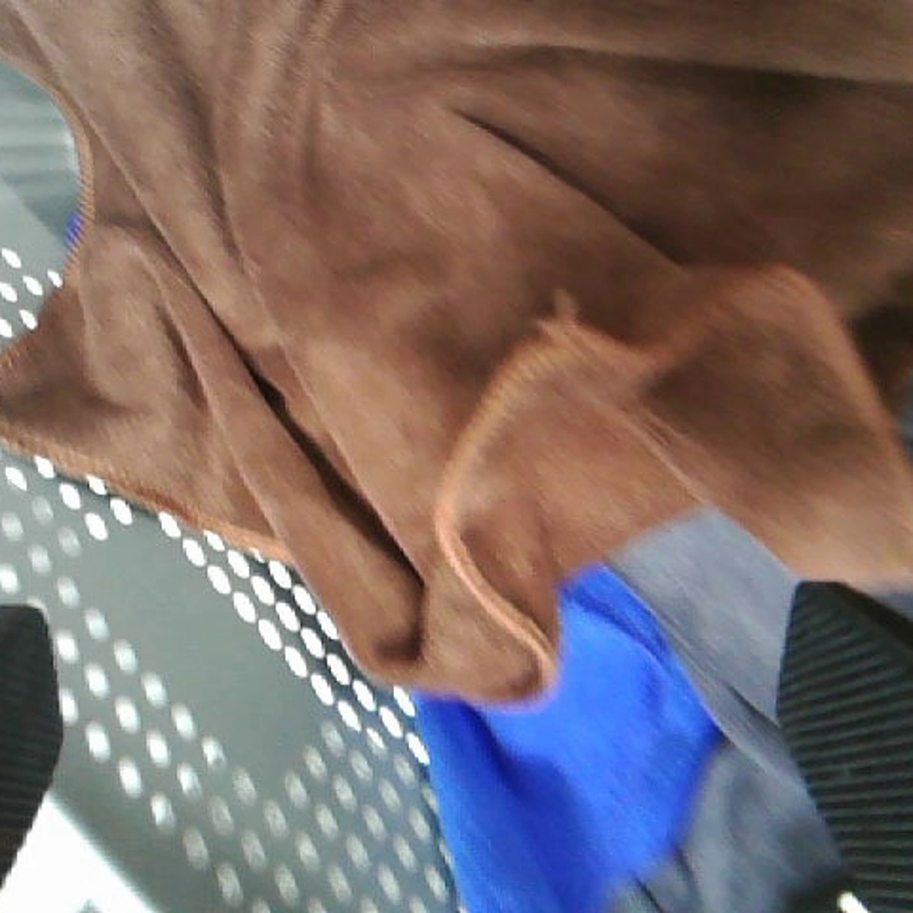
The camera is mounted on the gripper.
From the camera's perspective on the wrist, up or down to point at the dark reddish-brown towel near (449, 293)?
up
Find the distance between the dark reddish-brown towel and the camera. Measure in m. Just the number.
0.22
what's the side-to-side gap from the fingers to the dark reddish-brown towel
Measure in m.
0.01 to the right
